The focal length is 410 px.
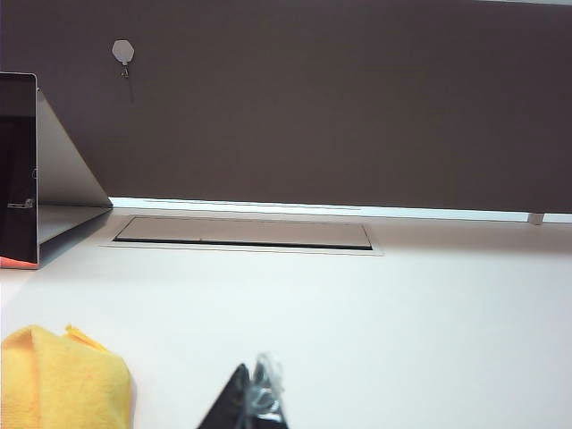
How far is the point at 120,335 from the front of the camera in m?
0.38

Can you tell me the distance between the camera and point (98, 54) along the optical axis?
1.960ft

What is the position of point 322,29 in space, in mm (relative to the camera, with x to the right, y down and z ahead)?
(45, -264, 588)

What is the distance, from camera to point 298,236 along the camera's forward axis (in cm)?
61.4

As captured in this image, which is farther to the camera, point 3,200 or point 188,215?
point 188,215

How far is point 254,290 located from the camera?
0.47 metres

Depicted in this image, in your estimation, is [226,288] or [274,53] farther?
[274,53]

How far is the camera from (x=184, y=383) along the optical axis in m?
0.33

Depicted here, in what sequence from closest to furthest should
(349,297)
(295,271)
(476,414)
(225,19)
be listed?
(476,414)
(349,297)
(295,271)
(225,19)

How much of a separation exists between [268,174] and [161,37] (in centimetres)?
25.6

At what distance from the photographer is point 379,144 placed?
0.65 meters

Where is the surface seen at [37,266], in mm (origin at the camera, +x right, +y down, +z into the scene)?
(-305, 64, 490)

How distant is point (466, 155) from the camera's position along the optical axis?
2.175 ft

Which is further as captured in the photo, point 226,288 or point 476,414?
point 226,288

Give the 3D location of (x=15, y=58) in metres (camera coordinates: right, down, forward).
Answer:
(-0.405, -0.228, 0.597)

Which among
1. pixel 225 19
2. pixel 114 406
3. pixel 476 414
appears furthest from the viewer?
pixel 225 19

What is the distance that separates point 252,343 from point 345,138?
382 millimetres

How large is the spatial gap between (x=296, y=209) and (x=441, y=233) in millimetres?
239

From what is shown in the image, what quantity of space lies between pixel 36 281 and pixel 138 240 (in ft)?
0.46

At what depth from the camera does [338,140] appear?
2.135ft

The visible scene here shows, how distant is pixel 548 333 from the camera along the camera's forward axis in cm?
41.2

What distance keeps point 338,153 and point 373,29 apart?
18.6 centimetres

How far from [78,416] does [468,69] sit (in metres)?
0.63
